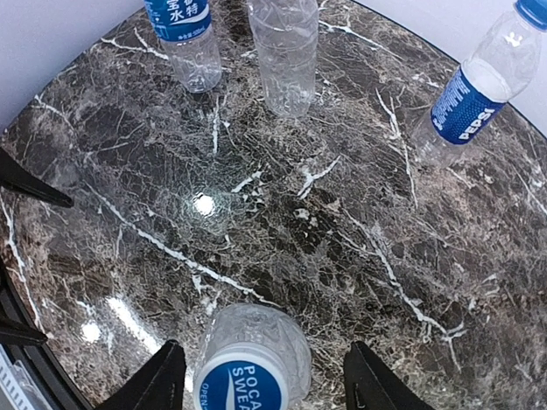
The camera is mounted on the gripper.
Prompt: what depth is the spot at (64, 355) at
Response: 10.3 in

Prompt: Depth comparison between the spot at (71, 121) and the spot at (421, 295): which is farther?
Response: The spot at (71, 121)

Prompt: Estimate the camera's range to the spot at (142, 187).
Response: 13.0 in

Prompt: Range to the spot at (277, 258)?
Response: 11.8 in

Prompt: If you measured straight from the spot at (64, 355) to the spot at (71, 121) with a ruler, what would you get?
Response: 12.9 in

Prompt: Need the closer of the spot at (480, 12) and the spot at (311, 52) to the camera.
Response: The spot at (311, 52)

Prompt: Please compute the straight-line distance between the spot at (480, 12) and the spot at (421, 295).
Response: 16.6 in

